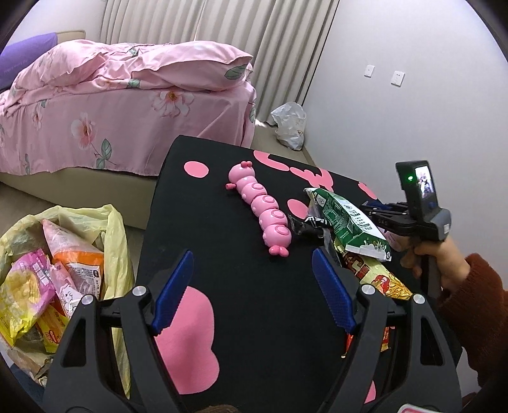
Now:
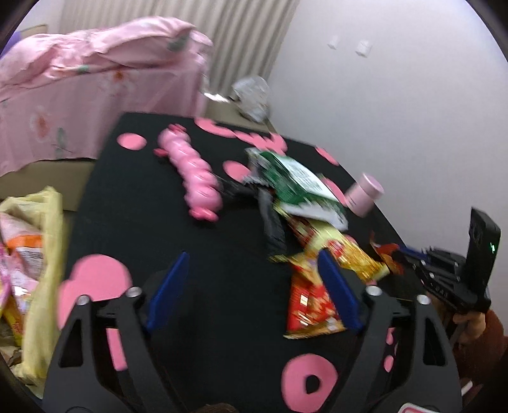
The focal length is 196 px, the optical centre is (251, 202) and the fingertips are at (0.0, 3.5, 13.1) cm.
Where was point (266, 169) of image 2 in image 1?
[323, 207]
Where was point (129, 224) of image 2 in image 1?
[208, 257]
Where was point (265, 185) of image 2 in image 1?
[325, 223]
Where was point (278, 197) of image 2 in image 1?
[336, 235]
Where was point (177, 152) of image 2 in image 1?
[250, 188]
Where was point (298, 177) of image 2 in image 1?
[352, 217]
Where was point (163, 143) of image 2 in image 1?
[235, 178]
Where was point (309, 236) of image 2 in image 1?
[363, 272]
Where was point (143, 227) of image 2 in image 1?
[223, 261]
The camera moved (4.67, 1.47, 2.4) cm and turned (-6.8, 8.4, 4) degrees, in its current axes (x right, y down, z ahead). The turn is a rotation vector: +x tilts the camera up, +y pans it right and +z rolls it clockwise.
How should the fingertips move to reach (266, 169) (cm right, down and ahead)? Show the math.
Match in image 1: (323, 207)
Lens distortion: too large to triangulate
Depth: about 28.0 cm
Right of the camera = (x - centre x) * depth / focal length = (266 - 251) * 28.0 / 196 = 2.1 cm
Down from the camera = (y - centre y) * depth / focal length = (169 - 202) * 28.0 / 196 = -4.7 cm
Offset = (right, down, depth) - fingertips = (2.1, -4.7, 28.0) - (0.0, 3.5, 13.1) = (2.1, -8.2, 14.9) cm
Between the fingers? no
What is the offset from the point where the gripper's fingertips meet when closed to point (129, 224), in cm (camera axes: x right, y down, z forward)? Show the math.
Match in image 1: (208, 257)
Lens distortion: too large to triangulate
Depth: about 15.2 cm
Right of the camera: about -11.1 cm
Down from the camera: about 1.9 cm
Offset = (right, down, depth) - fingertips = (-11.1, 1.9, 15.2) - (0.0, 3.5, 13.1) = (-11.1, -1.6, 2.1) cm
Between the fingers? no
